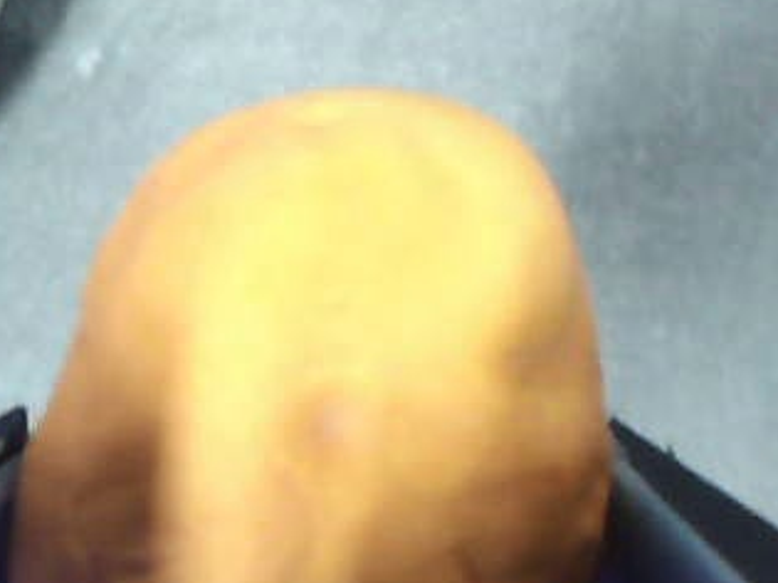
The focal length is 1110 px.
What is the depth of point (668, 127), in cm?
31.3
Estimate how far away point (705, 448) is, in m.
0.294
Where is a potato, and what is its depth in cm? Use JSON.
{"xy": [312, 450], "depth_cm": 9.7}
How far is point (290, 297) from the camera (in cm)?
10.4
